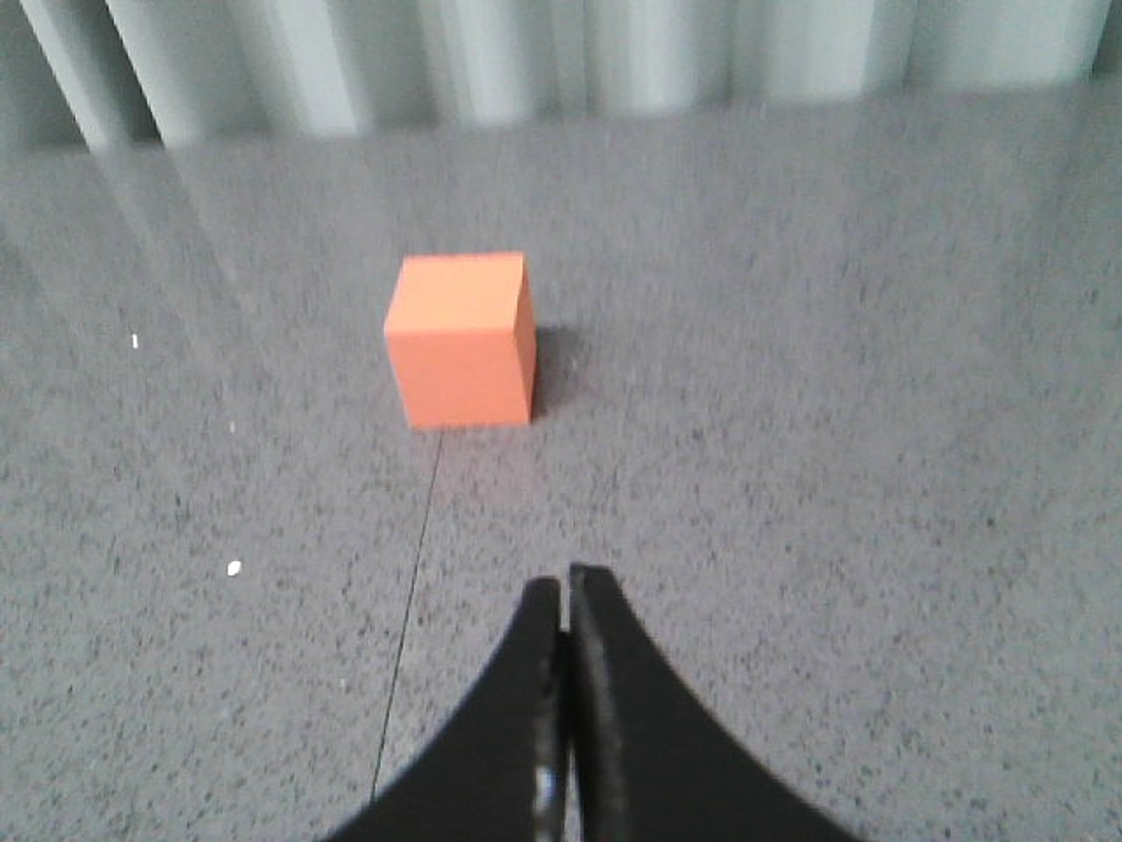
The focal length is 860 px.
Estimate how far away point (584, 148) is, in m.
0.633
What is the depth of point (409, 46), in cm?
67.1
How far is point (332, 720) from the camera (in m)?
0.319
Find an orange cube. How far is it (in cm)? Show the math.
Location: (461, 342)
Edge pixels: (456, 254), (463, 424)
Size in pixels = √((463 − 456)² + (424 − 254)²) = 170 px
Actual size ≈ 8.4 cm
Distance from the camera = focal length × actual size ÷ size in pixels = 860 × 8.4 ÷ 170 = 42.5 cm
